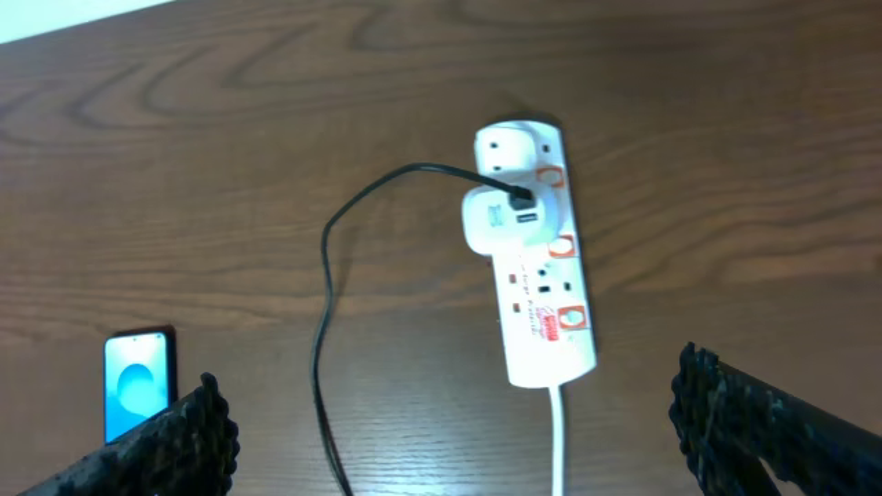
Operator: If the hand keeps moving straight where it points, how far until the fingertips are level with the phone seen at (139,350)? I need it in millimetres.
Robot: That'd be 269 millimetres.
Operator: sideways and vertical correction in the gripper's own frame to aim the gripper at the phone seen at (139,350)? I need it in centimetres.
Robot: In the gripper's own frame, pointing the fingers straight at the phone seen at (139,350) calls for a shift of 28.5 centimetres to the left and 19.5 centimetres down.
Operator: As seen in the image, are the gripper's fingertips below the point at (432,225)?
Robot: Yes.
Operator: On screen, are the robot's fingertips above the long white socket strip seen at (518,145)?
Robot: No.
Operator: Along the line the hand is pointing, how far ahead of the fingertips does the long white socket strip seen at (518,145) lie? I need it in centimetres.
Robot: The long white socket strip seen at (518,145): 27.9 centimetres.
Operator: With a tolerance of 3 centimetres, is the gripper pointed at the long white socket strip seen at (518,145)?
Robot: No.
